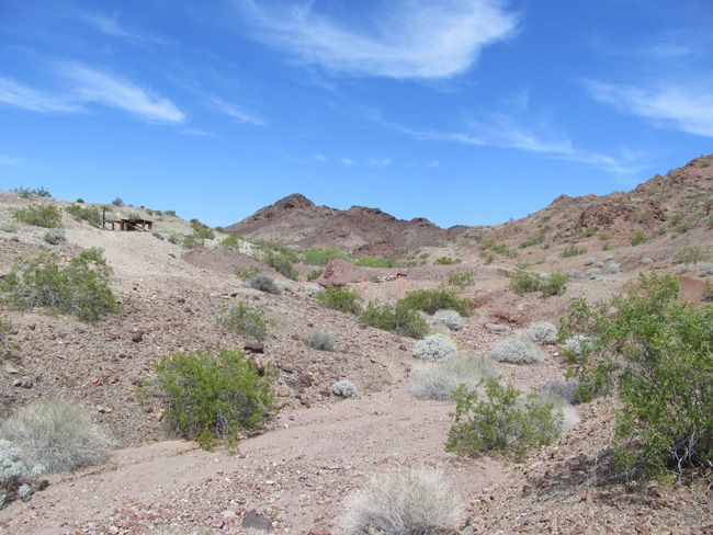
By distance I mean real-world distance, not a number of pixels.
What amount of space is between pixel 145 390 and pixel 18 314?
2.79 meters

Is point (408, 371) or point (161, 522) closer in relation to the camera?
point (161, 522)

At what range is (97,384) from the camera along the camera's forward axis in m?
8.63

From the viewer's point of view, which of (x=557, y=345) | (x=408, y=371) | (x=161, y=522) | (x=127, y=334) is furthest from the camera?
(x=557, y=345)

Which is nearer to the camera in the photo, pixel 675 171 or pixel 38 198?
pixel 38 198

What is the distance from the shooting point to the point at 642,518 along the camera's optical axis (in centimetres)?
437

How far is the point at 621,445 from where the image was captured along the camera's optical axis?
5348 millimetres

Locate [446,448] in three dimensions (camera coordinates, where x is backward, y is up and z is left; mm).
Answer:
(-7098, -1958, -976)

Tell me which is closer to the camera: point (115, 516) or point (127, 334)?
point (115, 516)

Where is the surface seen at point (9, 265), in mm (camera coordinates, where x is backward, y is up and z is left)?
(-12602, 31, 6646)

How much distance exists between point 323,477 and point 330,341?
5733mm

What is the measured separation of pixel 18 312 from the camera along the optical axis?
32.6 feet

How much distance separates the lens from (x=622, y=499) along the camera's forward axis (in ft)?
15.4

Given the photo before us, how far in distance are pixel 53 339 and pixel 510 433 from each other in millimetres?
6387

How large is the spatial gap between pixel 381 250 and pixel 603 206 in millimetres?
26102

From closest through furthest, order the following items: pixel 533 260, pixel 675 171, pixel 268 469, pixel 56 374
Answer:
pixel 268 469 < pixel 56 374 < pixel 533 260 < pixel 675 171

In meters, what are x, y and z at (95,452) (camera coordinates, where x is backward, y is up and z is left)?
(-7.25, -2.04, 2.87)

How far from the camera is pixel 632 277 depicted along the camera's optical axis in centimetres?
2395

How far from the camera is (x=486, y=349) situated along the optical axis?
1488cm

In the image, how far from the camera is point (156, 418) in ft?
27.3

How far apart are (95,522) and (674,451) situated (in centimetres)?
484

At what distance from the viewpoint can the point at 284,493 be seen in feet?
21.0

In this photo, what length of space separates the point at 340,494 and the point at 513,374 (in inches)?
269
